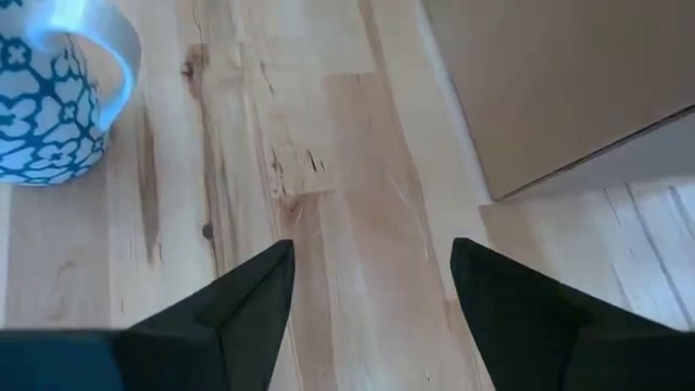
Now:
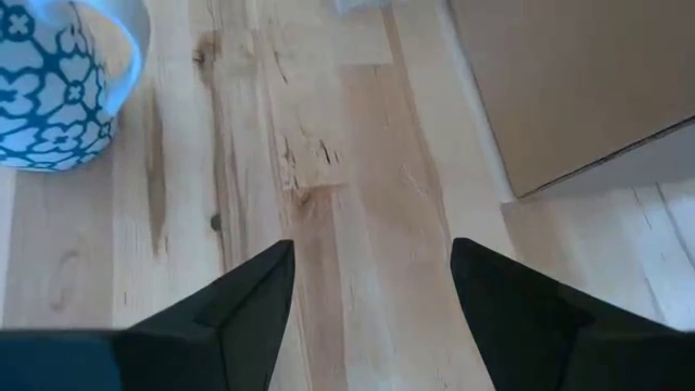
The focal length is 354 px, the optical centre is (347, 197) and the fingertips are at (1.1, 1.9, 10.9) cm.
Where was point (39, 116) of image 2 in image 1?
[36, 137]
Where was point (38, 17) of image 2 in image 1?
[34, 47]
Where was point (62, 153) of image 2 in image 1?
[57, 169]
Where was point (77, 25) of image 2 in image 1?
[70, 49]
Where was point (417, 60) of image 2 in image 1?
[399, 69]
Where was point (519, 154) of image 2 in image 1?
[497, 159]
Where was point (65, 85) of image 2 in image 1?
[60, 106]
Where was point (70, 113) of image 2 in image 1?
[64, 132]
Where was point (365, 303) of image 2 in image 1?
[352, 303]
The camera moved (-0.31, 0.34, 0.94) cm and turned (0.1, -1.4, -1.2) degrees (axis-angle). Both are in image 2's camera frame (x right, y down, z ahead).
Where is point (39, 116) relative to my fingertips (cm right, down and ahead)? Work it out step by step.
Same point in image 1: (36, 137)
Lens distortion: small, but the shift is too small to rely on once the turn is undone
Estimated depth ≈ 13.4 cm
Right of the camera = (x - centre x) × depth / focal length = (39 - 347) × 13.4 / 354 = -11.7 cm
Down from the camera = (y - centre y) × depth / focal length = (116 - 197) × 13.4 / 354 = -3.1 cm
From the fingertips = (right, down, depth) - fingertips = (-11.7, -3.1, 13.4) - (1.1, 1.9, 10.9) = (-12.8, -5.0, 2.5) cm
Between the fingers? no
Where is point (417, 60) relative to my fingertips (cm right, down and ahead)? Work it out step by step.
Same point in image 1: (399, 69)
Lens distortion: small
Without the rotation = (399, 69) rotated by (-0.1, 1.4, 1.2) degrees = (411, 70)
Parallax in y = 70 - 60 = 10 px
Pixels from centre = 70 - 197 = -127 px
Depth = (focal length × move down - pixels from centre × move ahead) / parallax = (354 × 0.34 - (-127) × 0.94) / 10 = (120.36 - (-119.38)) / 10 = 239.74 / 10 = 24.0 cm
Right of the camera = (x - centre x) × depth / focal length = (417 - 347) × 24.0 / 354 = 4.7 cm
Down from the camera = (y - centre y) × depth / focal length = (60 - 197) × 24.0 / 354 = -9.3 cm
From the fingertips = (right, down, depth) - fingertips = (4.7, -9.3, 24.0) - (1.1, 1.9, 10.9) = (3.6, -11.2, 13.1) cm
Between the fingers? no
